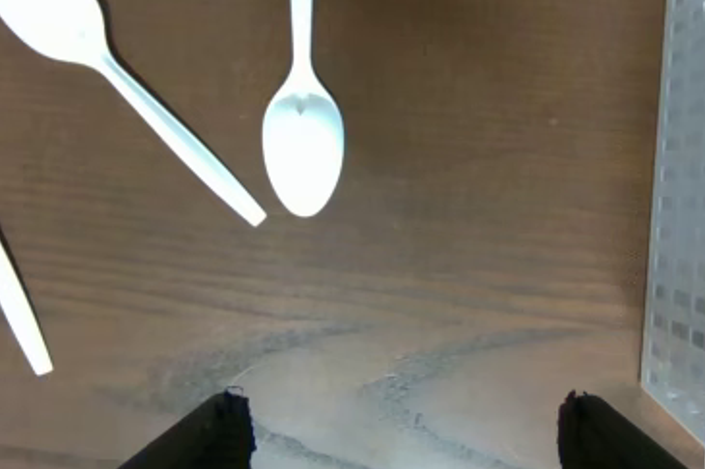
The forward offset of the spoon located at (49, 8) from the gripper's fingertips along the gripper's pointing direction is 22.2 cm.
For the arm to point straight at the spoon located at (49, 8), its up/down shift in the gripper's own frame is 2.9 cm up.
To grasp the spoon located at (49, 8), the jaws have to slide left.
